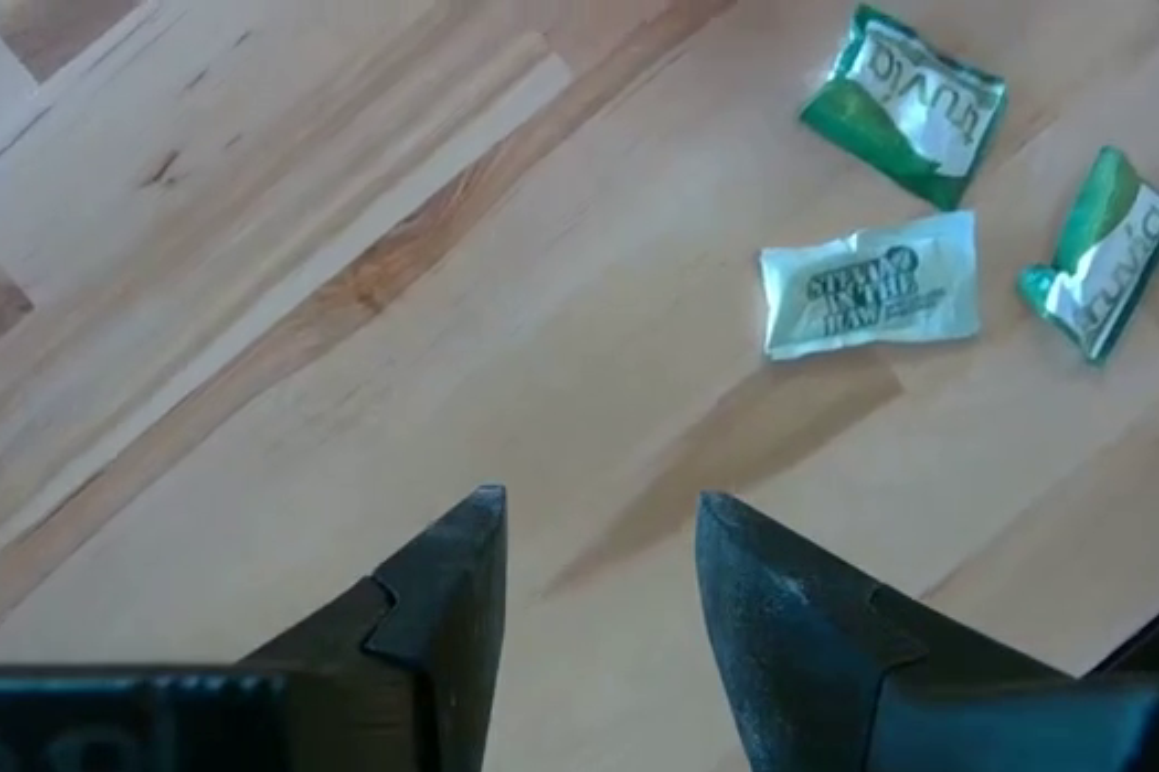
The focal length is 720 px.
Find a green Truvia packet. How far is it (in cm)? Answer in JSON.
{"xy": [906, 106], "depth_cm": 19.4}
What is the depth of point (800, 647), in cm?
7.3
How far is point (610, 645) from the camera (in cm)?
20.1
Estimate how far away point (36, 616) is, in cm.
19.3
